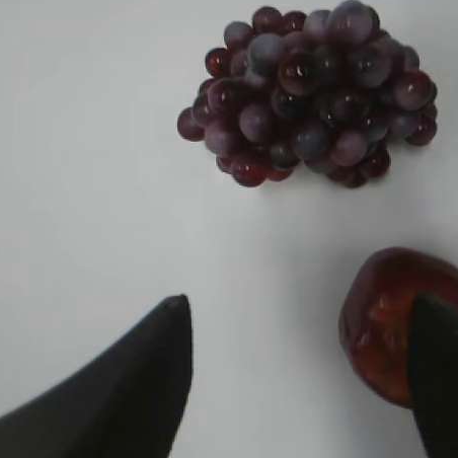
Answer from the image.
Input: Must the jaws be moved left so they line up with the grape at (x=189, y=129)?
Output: Yes.
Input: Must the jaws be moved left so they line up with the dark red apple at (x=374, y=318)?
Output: No.
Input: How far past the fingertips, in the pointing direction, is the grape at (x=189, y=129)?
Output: 15.4 centimeters from the fingertips.
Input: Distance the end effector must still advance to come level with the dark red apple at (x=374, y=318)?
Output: Something like 8.9 centimeters.
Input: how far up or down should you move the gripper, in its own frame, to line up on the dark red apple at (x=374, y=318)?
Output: You'd move 5.5 centimeters down.
